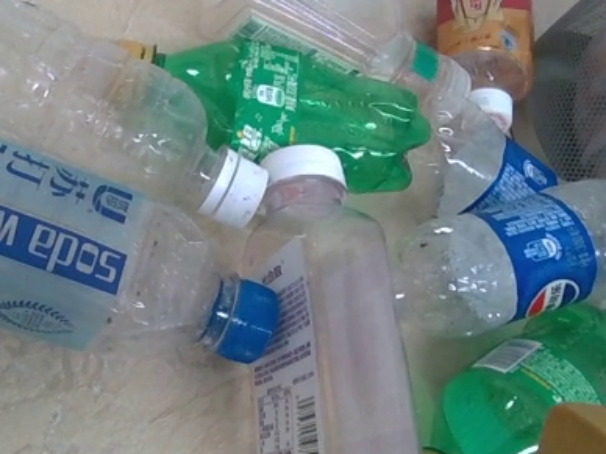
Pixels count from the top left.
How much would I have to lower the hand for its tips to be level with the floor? Roughly 0.155 m.
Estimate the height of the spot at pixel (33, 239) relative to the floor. Roughly 0.056 m.
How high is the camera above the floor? Roughly 0.245 m.
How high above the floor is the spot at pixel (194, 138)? Roughly 0.054 m.
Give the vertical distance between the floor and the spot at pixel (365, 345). Roughly 0.066 m.
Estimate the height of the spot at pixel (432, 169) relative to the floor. Roughly 0.032 m.
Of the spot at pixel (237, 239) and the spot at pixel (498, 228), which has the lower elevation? The spot at pixel (237, 239).
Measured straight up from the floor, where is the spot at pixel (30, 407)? Roughly 0.000 m.
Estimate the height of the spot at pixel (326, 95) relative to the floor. Roughly 0.041 m.
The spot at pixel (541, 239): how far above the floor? Roughly 0.072 m.
